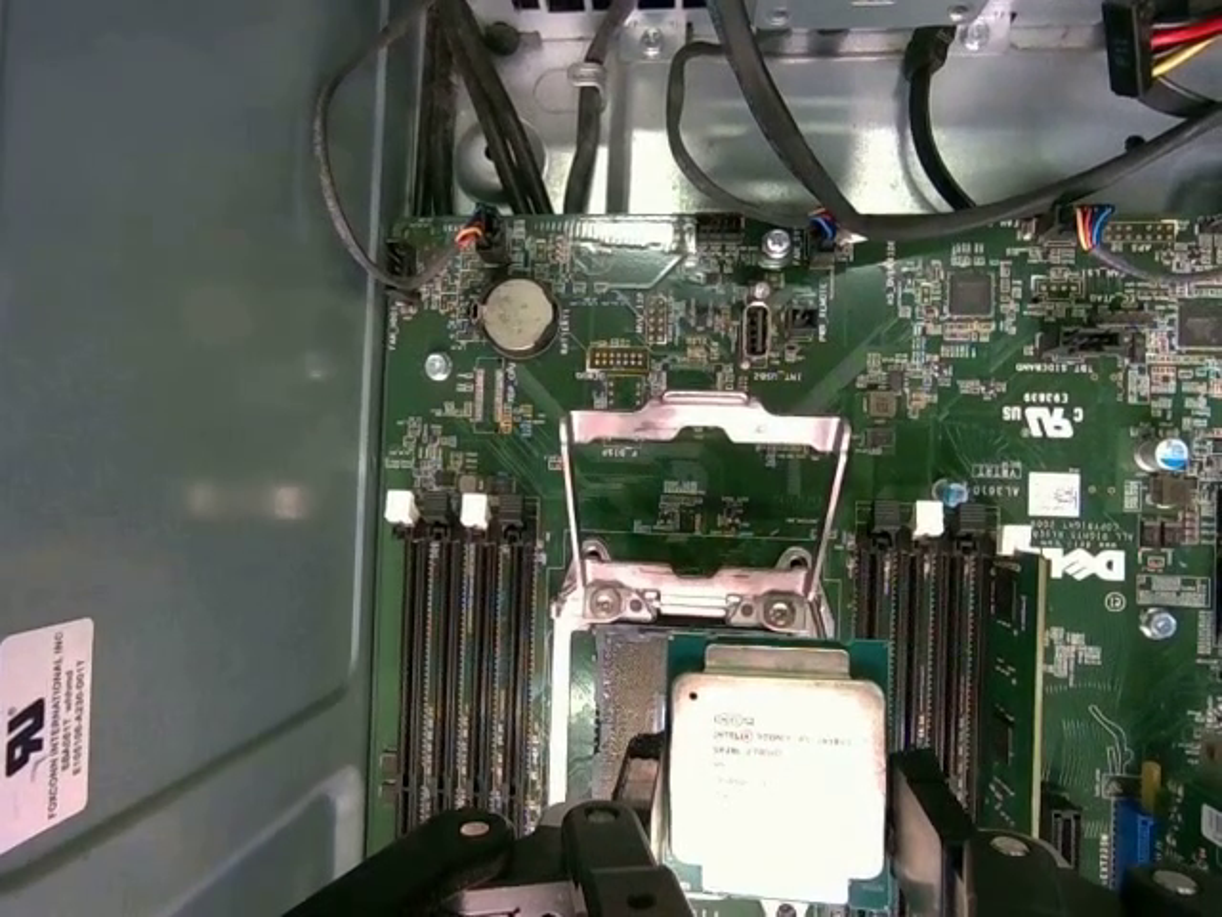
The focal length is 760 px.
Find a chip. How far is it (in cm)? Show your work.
Position in the image: (1198, 314)
Edges: (1200, 300), (1200, 348)
Size in the image = 348 - 300 = 48 px
Real size ≈ 1.3 cm
Distance from the camera = focal length × real size / size in the image = 760 × 1.3 / 48 = 20.6 cm
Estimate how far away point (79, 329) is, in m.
0.113
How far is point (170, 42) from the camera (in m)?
0.131
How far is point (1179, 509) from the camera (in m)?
0.195
